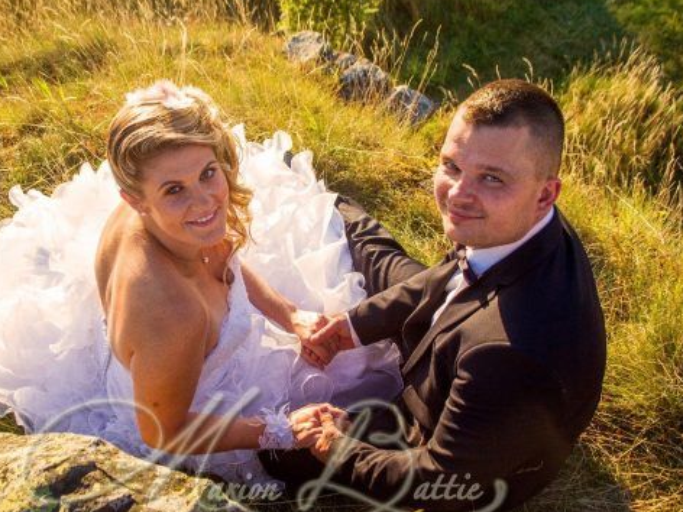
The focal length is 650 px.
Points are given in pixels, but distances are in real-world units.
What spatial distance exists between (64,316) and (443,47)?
6706mm

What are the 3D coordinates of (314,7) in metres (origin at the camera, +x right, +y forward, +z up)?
(-0.30, 7.21, 2.79)

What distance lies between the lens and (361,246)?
412 centimetres

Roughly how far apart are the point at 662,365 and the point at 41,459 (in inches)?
122

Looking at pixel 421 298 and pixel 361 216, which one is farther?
pixel 361 216

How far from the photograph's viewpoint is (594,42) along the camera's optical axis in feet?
27.9

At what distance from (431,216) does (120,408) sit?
2.67m

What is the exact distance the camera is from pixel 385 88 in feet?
20.6

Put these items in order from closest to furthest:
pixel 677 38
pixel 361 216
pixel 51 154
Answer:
pixel 361 216
pixel 51 154
pixel 677 38

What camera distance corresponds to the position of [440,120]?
6276mm

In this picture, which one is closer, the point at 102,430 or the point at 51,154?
the point at 102,430

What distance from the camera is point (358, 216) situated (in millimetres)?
4342

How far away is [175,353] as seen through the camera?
2696mm

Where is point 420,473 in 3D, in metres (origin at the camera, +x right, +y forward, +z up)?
(0.31, 2.70, -0.88)

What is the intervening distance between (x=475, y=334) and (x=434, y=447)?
1.59ft

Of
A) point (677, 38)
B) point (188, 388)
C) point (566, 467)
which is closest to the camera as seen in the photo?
point (188, 388)

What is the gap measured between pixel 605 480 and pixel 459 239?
1.56 m

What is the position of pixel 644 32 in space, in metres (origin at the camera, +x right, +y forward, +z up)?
(3.70, 8.19, 2.75)

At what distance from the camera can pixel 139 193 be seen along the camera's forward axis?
2779 mm

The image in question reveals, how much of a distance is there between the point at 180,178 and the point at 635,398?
8.67 ft

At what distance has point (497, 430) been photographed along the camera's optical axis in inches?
100.0

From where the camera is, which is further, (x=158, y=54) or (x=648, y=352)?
(x=158, y=54)

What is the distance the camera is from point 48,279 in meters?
3.68
